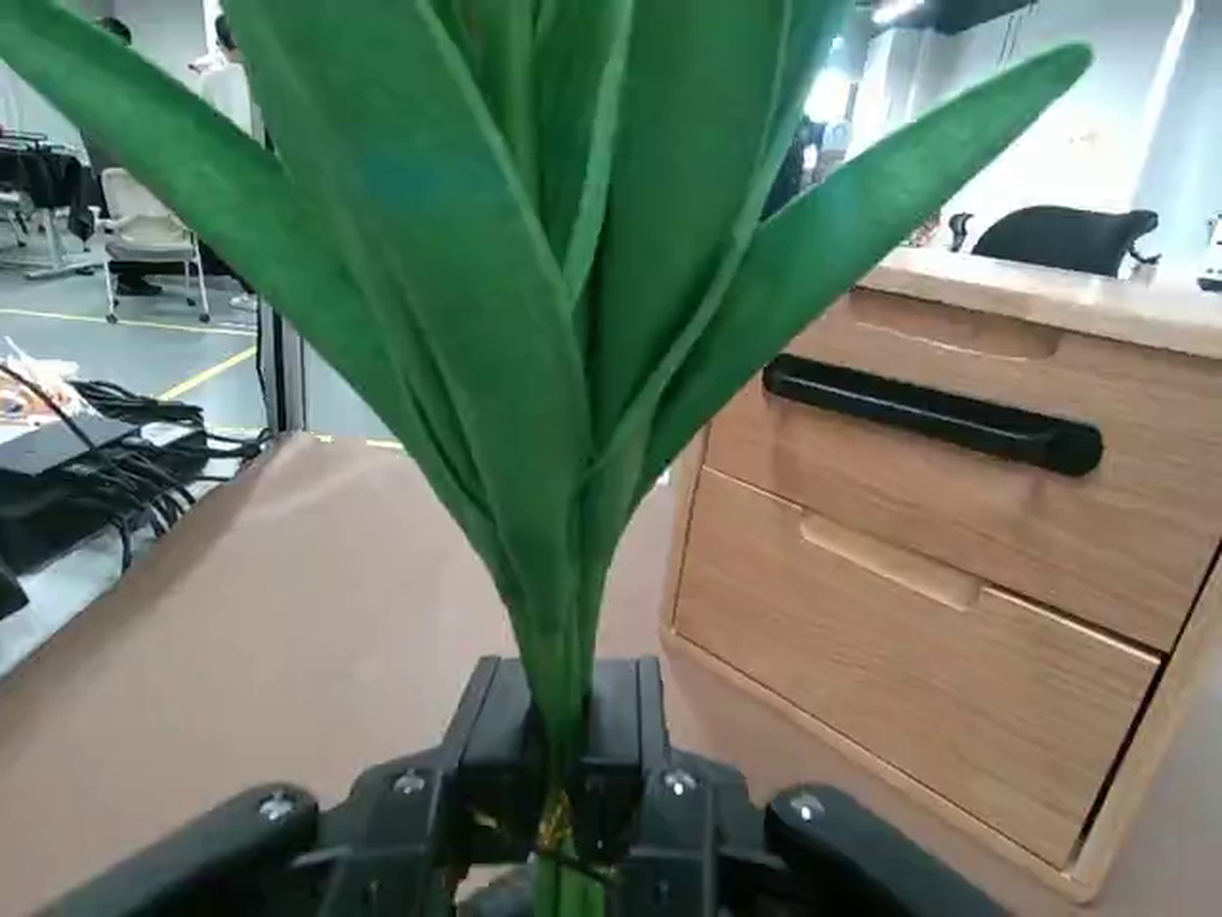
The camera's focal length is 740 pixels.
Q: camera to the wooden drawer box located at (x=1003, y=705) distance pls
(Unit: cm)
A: Looks like 43.6 cm.
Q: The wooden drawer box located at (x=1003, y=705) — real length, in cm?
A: Maybe 29.8 cm.
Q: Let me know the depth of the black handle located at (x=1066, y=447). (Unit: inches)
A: Maybe 15.0 in.
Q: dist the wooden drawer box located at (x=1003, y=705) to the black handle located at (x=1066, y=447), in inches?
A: 6.4 in
